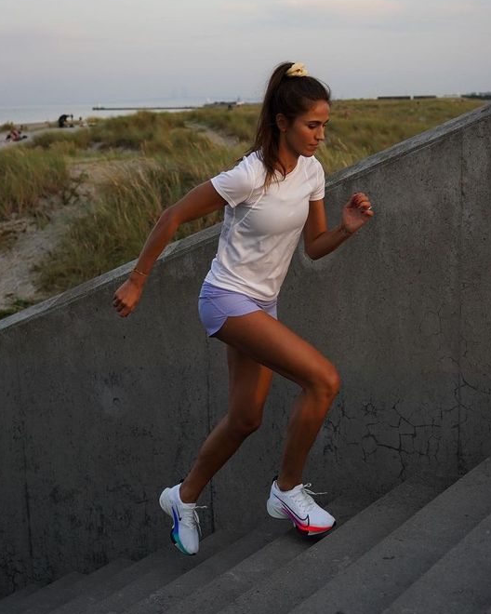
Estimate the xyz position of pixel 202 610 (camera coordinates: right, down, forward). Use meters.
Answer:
(-0.18, 1.27, 4.06)

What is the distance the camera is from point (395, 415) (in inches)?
191

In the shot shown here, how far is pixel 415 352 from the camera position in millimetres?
4749

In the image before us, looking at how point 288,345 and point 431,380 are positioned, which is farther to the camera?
point 431,380

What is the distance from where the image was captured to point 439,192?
179 inches

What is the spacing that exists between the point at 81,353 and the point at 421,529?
109 inches

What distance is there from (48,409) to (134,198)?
5038 millimetres

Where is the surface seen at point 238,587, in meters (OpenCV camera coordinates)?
(-0.03, 1.21, 4.16)

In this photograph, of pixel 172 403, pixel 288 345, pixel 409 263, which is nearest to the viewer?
pixel 288 345

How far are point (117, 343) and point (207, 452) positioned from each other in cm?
160

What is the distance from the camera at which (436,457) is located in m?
4.77

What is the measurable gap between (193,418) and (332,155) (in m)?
7.88

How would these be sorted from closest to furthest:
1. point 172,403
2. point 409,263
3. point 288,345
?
point 288,345
point 409,263
point 172,403

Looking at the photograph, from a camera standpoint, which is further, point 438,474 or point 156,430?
point 156,430

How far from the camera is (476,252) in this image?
451 centimetres

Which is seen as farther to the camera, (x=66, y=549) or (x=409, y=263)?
(x=66, y=549)

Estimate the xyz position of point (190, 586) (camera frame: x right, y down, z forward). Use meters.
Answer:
(-0.26, 1.33, 4.63)

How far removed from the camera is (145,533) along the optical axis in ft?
19.7

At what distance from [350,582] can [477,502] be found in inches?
30.5

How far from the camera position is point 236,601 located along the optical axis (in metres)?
3.85

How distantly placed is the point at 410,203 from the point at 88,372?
2.39 meters

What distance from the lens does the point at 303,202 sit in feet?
13.0

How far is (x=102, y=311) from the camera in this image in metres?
5.81
